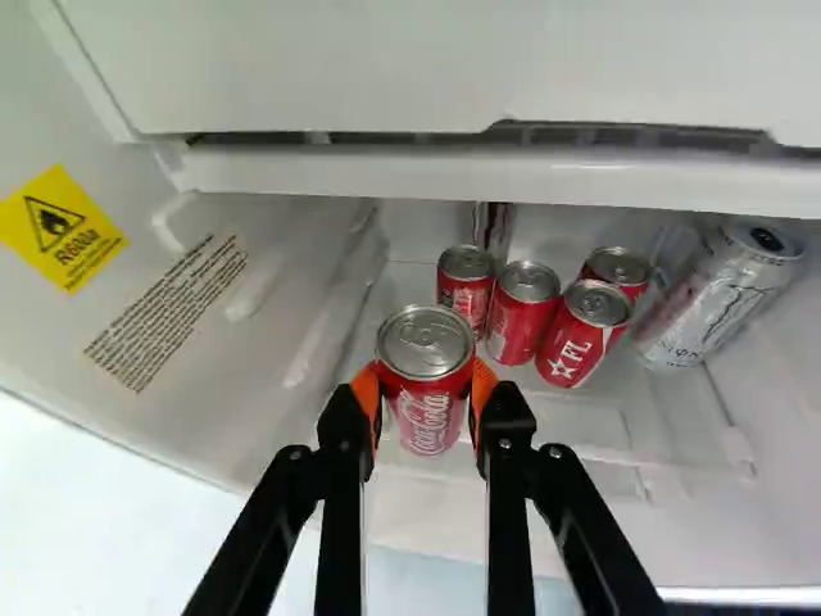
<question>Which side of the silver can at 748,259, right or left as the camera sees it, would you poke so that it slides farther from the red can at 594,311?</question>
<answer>left</answer>
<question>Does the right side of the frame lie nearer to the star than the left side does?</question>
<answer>yes</answer>
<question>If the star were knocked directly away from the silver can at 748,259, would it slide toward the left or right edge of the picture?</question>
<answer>left</answer>
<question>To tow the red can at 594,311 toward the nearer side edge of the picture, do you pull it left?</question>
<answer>no</answer>
